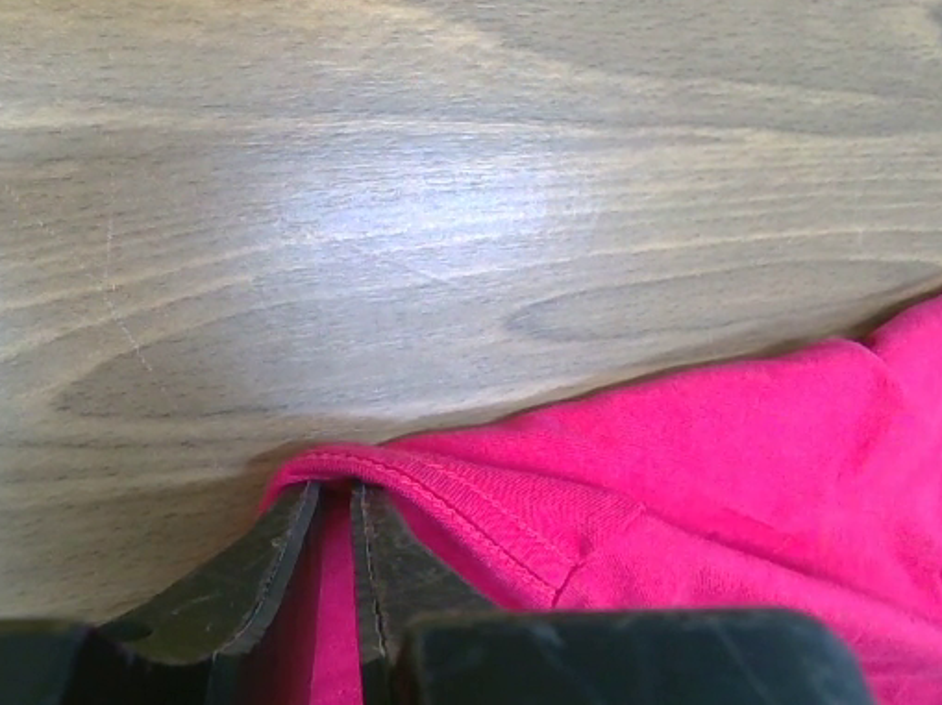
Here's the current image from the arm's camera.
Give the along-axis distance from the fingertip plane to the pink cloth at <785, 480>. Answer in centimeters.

2.2 cm.

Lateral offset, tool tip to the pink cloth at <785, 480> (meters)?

For the pink cloth at <785, 480>: 0.116 m right.

